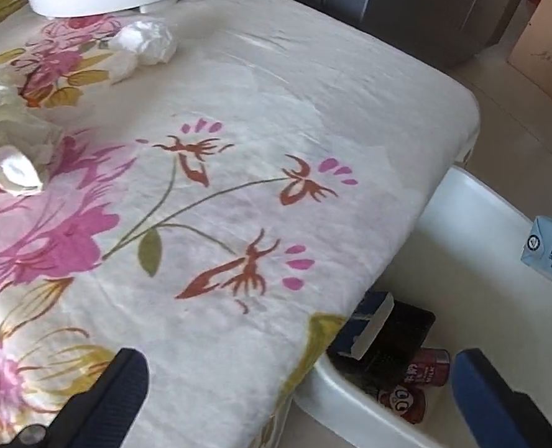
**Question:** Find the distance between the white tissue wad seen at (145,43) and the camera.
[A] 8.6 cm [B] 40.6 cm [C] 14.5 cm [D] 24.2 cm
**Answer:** [D] 24.2 cm

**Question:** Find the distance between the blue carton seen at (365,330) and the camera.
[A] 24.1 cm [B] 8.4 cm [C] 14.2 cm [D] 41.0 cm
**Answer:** [D] 41.0 cm

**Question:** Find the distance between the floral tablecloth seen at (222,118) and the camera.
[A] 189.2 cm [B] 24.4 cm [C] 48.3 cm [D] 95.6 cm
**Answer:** [B] 24.4 cm

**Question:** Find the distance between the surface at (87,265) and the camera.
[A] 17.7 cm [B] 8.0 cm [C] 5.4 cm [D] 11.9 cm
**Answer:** [A] 17.7 cm

